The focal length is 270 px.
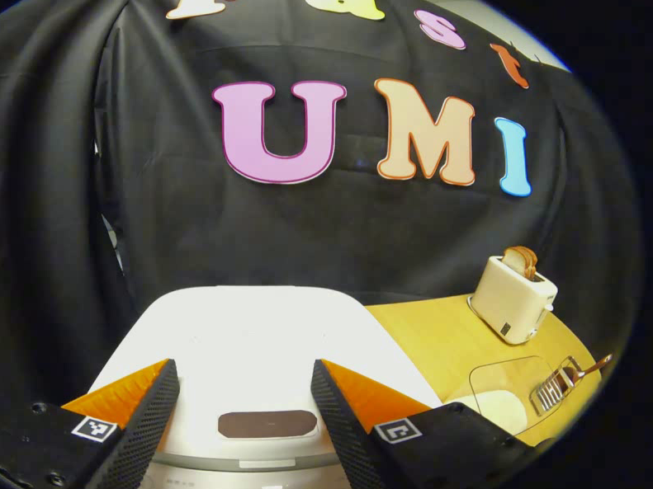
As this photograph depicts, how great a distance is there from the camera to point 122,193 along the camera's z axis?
44.3 centimetres

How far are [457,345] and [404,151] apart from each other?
0.514 meters

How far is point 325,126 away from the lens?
0.556 m

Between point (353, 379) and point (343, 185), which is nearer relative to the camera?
point (353, 379)

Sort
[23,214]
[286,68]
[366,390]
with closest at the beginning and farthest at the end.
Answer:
[366,390] → [23,214] → [286,68]

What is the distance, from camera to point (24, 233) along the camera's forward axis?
23.1cm

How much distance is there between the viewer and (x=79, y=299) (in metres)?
0.368

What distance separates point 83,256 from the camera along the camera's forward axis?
0.374 metres

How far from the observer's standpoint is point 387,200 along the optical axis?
651 mm

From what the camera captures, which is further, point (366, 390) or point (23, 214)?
point (23, 214)

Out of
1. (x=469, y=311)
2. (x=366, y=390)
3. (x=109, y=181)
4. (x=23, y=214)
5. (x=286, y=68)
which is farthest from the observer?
(x=469, y=311)

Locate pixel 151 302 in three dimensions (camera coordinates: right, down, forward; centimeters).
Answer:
(-43.9, 17.1, 54.9)

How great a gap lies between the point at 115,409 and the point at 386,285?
0.743 m

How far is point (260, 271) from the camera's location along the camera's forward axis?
25.44 inches

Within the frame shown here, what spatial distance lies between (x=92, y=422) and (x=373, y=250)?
2.272 feet

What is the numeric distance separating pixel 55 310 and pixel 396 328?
761 mm

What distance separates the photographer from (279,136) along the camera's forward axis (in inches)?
21.99

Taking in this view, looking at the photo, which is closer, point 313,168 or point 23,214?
point 23,214

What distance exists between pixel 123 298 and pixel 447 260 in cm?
91.7

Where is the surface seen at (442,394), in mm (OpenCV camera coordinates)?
(231, 282, 361)

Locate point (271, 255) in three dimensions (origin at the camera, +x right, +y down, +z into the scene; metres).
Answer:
(-0.137, 0.030, 0.644)

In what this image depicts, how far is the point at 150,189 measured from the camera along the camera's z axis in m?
0.472

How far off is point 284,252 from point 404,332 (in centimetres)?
36.6
